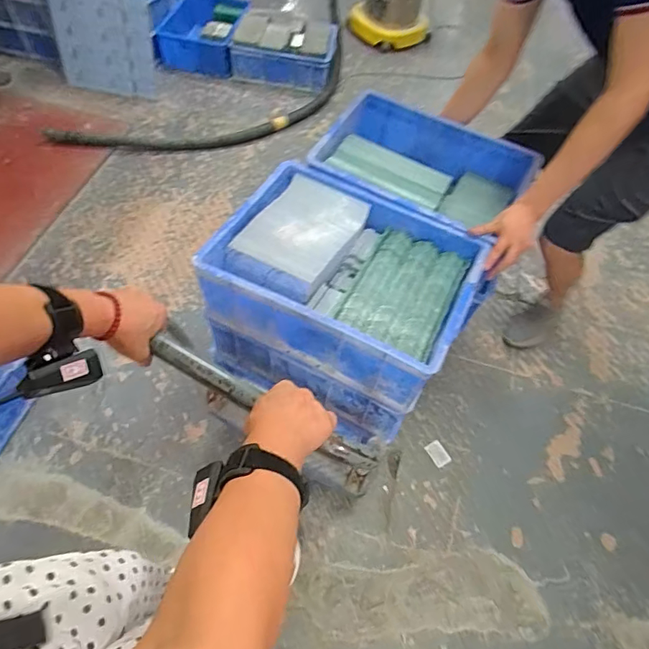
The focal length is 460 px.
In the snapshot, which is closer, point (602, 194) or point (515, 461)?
point (602, 194)

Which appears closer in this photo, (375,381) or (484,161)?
(375,381)

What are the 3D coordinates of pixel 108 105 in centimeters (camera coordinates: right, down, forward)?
(-92.6, -94.1, 198.5)

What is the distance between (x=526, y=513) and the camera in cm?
125.3

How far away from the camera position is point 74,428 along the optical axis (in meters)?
1.273

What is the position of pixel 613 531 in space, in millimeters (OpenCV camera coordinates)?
(773, 554, 1236)

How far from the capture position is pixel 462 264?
95.0cm

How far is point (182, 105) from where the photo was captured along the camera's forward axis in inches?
81.10

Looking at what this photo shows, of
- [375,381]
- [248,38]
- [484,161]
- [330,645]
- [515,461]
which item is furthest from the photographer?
[248,38]

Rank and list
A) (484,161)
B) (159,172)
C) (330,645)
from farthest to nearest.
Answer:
(159,172)
(484,161)
(330,645)

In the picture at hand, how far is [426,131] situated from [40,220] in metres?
1.424

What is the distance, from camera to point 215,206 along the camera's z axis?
1813 millimetres

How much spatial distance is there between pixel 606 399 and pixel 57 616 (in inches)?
58.97

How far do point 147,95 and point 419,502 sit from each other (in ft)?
6.736

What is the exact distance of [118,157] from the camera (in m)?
1.839

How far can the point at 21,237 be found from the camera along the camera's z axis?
1.714 meters

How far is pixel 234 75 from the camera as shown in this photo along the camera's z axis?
225.3cm

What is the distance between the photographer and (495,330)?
155.2 centimetres

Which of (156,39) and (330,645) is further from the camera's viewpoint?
(156,39)

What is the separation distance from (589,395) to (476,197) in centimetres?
79.2

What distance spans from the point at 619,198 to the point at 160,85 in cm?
196.1

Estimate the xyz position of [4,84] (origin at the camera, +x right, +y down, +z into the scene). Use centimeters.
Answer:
(-136.9, -102.8, 197.9)

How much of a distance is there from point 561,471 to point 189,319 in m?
1.218
